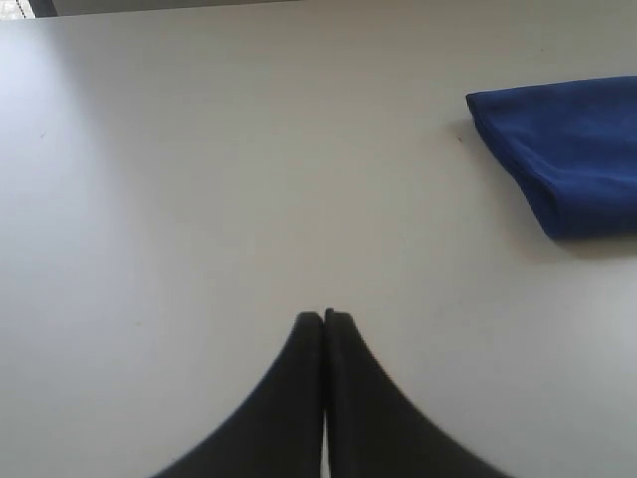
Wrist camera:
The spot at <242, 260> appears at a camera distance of 12 in.
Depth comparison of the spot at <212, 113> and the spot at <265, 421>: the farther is the spot at <212, 113>.
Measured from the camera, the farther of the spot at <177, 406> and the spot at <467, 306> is the spot at <467, 306>.
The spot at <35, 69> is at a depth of 21 in.
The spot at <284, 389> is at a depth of 3 in.
